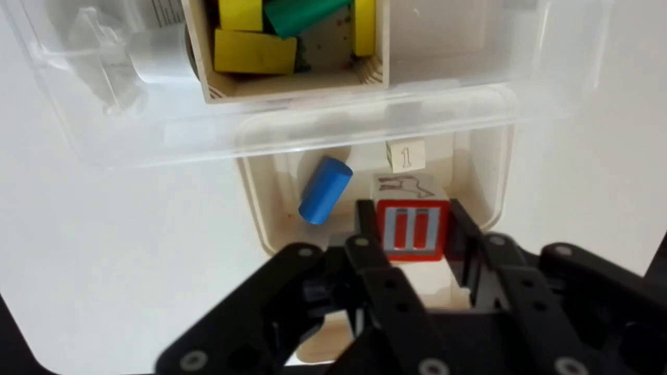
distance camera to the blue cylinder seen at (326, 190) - 14.6 in.
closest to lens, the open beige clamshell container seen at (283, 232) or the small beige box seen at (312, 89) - The small beige box.
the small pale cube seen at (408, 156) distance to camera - 15.1 in.
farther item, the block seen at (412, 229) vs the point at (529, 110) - The point at (529, 110).
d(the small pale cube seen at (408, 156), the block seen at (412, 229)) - 9.3 in.
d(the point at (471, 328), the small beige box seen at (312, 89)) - 8.7 in.
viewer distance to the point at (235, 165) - 14.7 in.
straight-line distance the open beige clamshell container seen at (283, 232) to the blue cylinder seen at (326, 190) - 2.6 in.
